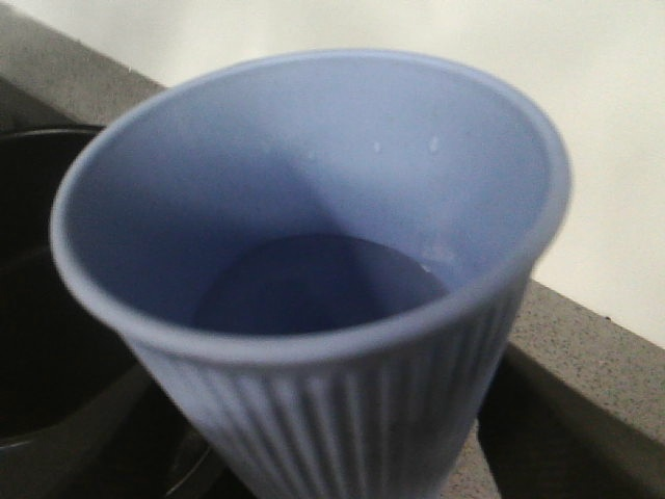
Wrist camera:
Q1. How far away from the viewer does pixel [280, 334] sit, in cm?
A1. 13.2

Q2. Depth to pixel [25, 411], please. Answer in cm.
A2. 28.3

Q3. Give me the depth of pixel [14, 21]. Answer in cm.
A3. 59.7

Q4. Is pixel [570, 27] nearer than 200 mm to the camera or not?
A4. no

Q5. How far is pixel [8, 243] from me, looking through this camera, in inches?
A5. 11.9

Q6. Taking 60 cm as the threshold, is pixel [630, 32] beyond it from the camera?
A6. no

